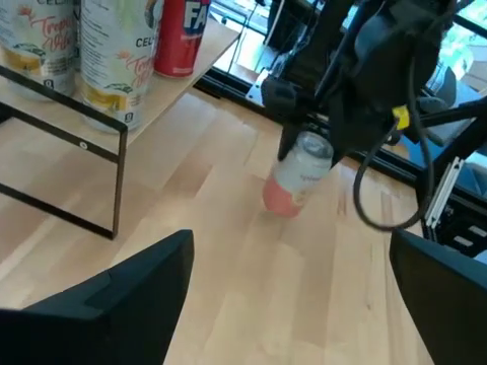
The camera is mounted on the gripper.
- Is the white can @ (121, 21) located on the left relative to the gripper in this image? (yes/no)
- yes
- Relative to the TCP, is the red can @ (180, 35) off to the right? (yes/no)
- no
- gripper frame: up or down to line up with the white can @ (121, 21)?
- up
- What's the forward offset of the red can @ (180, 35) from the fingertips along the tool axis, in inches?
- about 12.4 in
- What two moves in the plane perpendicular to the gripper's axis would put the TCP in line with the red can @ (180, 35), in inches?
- left: 4.1 in and up: 3.5 in
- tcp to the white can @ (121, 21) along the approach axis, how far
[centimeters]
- about 17.2 cm
